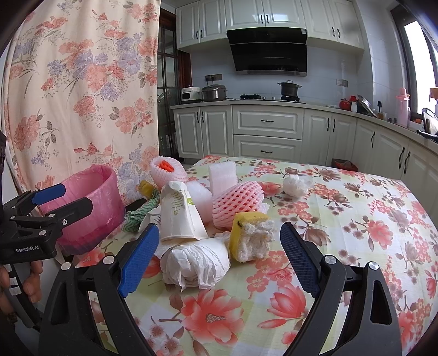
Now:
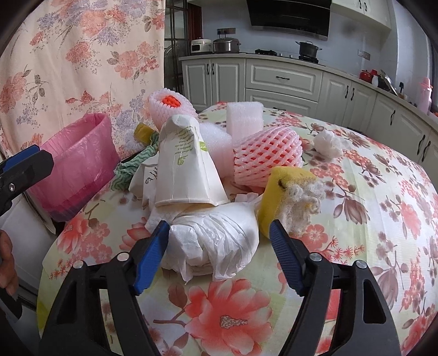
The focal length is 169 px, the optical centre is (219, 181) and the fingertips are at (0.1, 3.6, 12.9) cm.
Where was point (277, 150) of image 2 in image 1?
[241, 200]
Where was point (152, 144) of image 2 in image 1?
[154, 198]
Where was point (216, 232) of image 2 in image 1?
[197, 253]
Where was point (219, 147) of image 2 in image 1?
[202, 201]
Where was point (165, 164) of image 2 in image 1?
[166, 214]
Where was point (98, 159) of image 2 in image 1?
[109, 206]
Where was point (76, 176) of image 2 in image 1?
[91, 219]
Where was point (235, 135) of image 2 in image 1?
[215, 190]
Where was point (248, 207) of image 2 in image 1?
[219, 240]
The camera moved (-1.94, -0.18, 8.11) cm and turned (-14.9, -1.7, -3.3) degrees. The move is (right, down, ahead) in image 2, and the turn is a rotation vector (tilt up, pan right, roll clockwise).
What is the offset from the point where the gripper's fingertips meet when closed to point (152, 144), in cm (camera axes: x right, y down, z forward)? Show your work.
Same point in image 1: (154, 198)
Lens distortion: small
Without the rotation = (154, 198) rotated by (14.9, 1.7, 3.3) degrees = (159, 150)
Parallax in x = 159 - 152 = 7 px, too small to triangulate
Depth by eye: about 23.5 cm
Right of the camera: about -10.0 cm
Down from the camera: about -5.4 cm
Offset = (right, down, depth) - fingertips = (-10.0, -5.4, 23.5) - (0.1, 3.6, 12.9) = (-10.1, -9.0, 10.6) cm
Is that point where the fingertips would close? no
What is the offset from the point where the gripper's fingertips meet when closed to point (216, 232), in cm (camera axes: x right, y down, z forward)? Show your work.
Same point in image 1: (197, 253)
Lens distortion: too large to triangulate
Depth by eye: about 10.4 cm
Right of the camera: about -0.2 cm
Down from the camera: about 3.3 cm
Offset = (right, down, depth) - fingertips = (-0.2, 3.3, 10.4) - (0.1, 3.6, 12.9) = (-0.3, -0.3, -2.5) cm
Is that point where the fingertips would close? maybe
